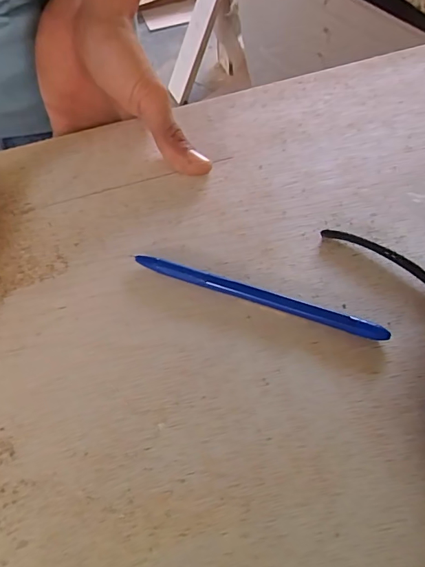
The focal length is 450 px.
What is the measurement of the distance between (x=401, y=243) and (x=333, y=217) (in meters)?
0.042

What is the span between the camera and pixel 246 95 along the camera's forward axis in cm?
34.8

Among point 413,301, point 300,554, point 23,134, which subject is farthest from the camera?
point 23,134

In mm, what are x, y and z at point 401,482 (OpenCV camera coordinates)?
(75, 79, 179)

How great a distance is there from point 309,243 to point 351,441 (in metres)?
0.111

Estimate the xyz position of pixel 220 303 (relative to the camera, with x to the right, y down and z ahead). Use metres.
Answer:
(0.004, 0.011, 0.238)

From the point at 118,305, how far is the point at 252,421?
0.316 feet

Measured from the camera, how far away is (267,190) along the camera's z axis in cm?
28.4

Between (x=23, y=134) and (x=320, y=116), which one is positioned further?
(x=23, y=134)

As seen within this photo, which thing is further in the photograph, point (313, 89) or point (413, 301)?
point (313, 89)

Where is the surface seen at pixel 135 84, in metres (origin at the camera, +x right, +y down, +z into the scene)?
(-0.050, -0.130, 0.293)

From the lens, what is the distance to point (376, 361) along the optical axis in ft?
0.684

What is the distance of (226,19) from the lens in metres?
1.611

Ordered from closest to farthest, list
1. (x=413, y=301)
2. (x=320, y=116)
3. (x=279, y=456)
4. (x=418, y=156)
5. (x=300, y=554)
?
(x=300, y=554), (x=279, y=456), (x=413, y=301), (x=418, y=156), (x=320, y=116)

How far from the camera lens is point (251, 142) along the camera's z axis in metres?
0.315

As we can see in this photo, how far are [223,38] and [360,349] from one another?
176.2 cm

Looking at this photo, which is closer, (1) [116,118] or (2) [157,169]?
(2) [157,169]

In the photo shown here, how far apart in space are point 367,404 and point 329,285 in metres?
0.066

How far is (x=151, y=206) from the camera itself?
0.941ft

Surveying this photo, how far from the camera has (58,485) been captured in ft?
0.627

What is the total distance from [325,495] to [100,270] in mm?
166

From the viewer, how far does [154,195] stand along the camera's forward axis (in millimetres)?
292

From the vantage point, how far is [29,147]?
0.334 meters
